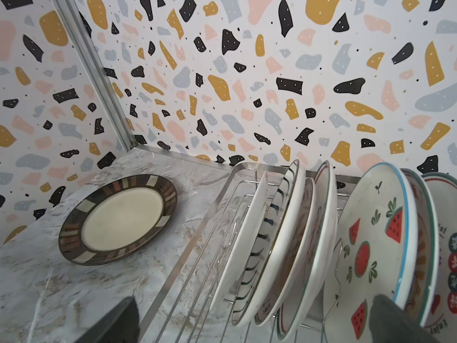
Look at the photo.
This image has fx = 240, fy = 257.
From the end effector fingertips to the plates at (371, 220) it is 23.8cm.
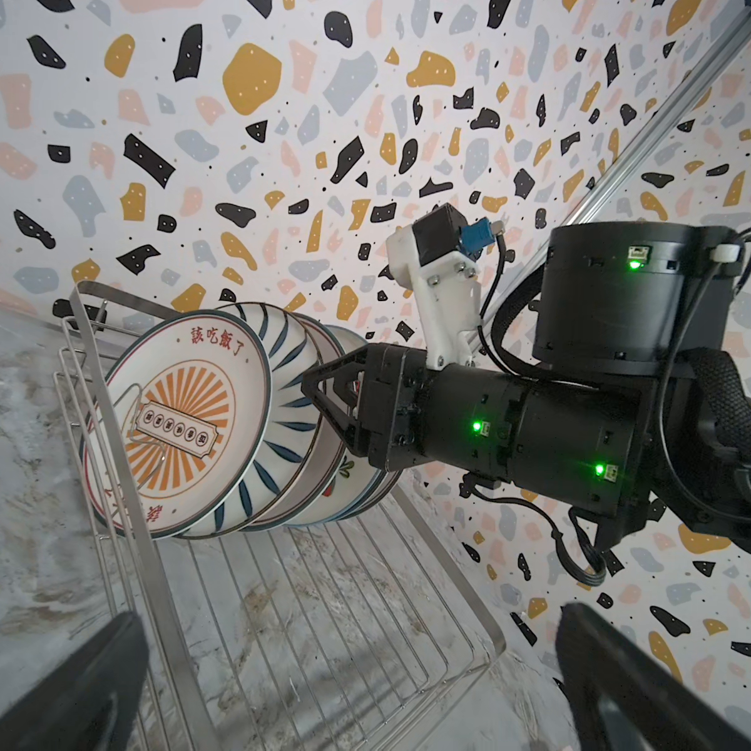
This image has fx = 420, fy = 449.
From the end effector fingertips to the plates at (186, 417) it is 29.0cm.
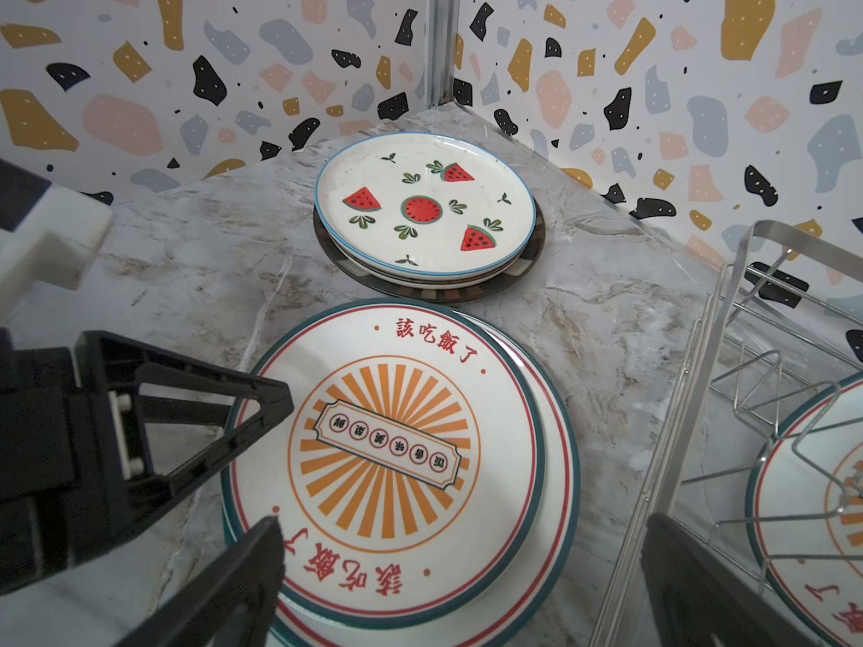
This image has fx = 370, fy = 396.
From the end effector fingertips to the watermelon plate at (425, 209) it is 30.3cm.
